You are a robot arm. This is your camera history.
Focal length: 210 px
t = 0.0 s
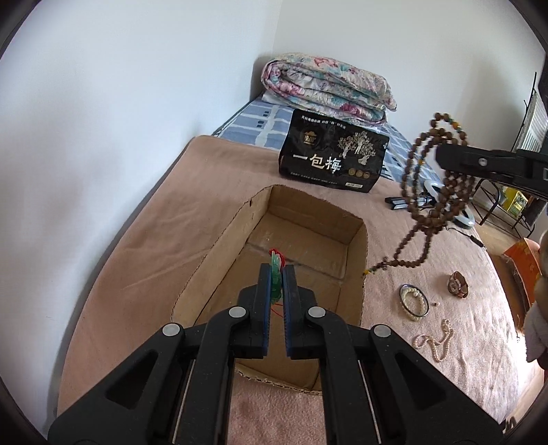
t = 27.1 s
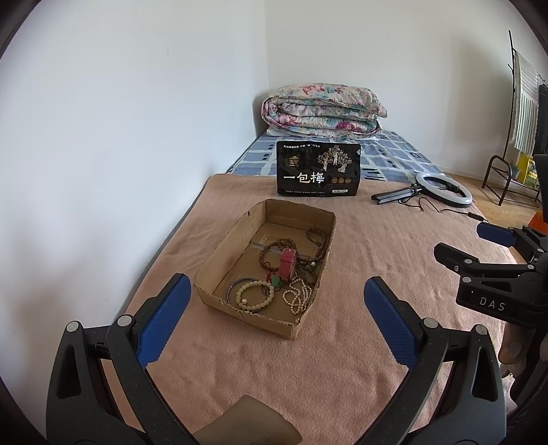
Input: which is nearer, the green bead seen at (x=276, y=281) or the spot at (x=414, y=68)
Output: The green bead seen at (x=276, y=281).
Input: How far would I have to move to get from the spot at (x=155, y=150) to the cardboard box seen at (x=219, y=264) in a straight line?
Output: 29.4 centimetres.
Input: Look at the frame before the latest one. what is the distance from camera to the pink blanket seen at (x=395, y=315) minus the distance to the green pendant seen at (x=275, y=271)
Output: 14.6 centimetres.
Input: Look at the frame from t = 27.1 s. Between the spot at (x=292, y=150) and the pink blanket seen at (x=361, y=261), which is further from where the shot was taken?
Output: The spot at (x=292, y=150).
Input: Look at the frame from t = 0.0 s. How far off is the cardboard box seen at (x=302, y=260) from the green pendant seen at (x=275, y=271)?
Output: 19.5 centimetres.
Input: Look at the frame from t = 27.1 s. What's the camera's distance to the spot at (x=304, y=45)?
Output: 115.9 centimetres.
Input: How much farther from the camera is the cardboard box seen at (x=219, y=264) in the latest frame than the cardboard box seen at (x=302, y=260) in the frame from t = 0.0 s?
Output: 4.8 centimetres.
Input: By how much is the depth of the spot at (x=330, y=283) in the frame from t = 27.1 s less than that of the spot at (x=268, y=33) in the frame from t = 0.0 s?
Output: 48.6 centimetres.
